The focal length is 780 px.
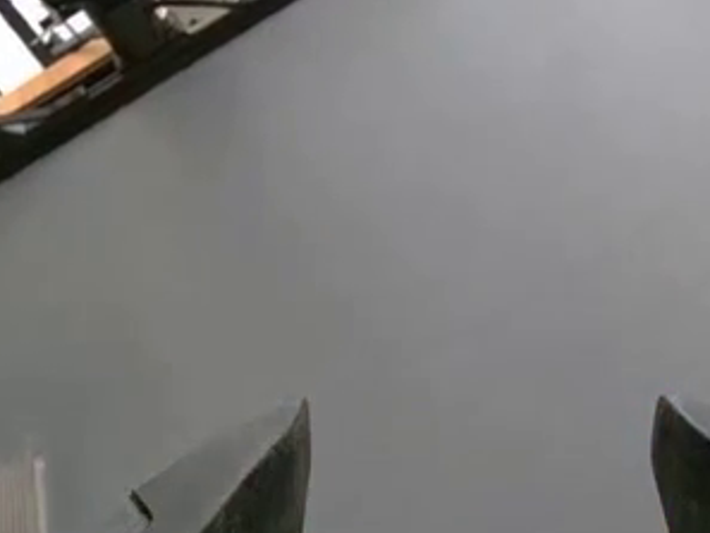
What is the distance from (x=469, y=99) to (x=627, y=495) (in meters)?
0.26

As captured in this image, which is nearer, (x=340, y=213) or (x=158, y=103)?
(x=340, y=213)

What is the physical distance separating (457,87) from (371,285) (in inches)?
5.91

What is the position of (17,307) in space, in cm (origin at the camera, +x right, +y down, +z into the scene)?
(-20.6, 2.6, 50.8)

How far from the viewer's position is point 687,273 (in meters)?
0.30

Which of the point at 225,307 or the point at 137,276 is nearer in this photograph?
the point at 225,307

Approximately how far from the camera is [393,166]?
437 millimetres

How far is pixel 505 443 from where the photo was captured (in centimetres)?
28.6

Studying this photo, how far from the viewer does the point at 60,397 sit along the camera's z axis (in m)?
0.42

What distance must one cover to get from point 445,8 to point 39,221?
0.31 m

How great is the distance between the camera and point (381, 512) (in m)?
0.29

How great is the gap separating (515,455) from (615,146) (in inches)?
6.58

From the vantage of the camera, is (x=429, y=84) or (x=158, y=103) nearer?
(x=429, y=84)

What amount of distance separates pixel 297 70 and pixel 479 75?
5.97 inches

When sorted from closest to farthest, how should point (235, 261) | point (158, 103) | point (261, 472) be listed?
point (261, 472) < point (235, 261) < point (158, 103)

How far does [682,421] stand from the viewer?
0.10 meters

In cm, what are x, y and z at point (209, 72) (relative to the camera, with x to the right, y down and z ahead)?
(-10.9, -14.6, 62.7)

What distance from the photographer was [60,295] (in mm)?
494

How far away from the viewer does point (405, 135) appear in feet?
1.49

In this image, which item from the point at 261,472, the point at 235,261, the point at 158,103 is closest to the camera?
the point at 261,472

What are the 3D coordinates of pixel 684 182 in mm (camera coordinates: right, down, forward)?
(143, -36, 336)

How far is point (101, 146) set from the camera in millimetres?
615

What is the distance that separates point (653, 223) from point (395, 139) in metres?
0.17
